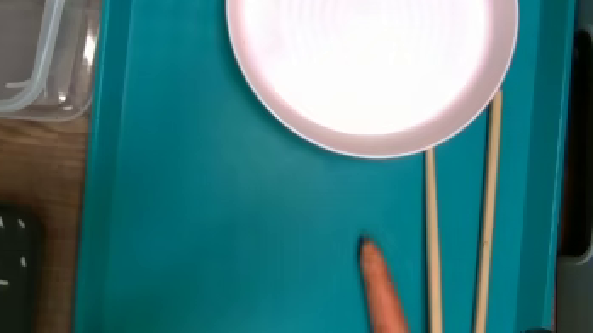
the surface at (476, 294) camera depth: 377 millimetres
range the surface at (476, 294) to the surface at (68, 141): 282 millimetres
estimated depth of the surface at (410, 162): 370 millimetres
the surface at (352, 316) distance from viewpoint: 364 millimetres
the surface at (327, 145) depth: 340 millimetres
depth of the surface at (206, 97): 346 millimetres
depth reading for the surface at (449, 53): 369 millimetres
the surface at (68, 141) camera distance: 334 millimetres
